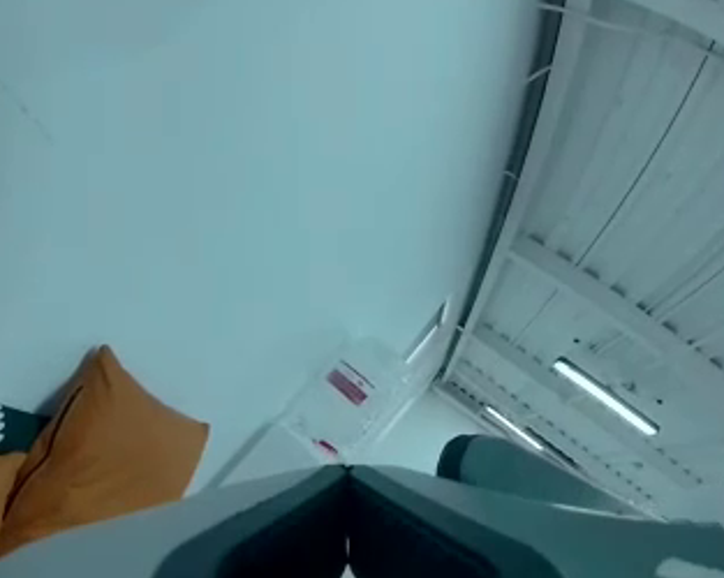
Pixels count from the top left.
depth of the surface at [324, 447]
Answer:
Depth: 133.4 cm.
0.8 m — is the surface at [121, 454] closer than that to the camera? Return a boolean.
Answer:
True
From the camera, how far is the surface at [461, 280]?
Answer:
The surface at [461, 280] sits about 309.1 cm away.
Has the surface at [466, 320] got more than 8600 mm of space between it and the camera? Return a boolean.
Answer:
False
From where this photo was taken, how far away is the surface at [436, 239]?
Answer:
I'd estimate 186.9 cm.
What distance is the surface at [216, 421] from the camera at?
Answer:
It's about 104.9 cm away.
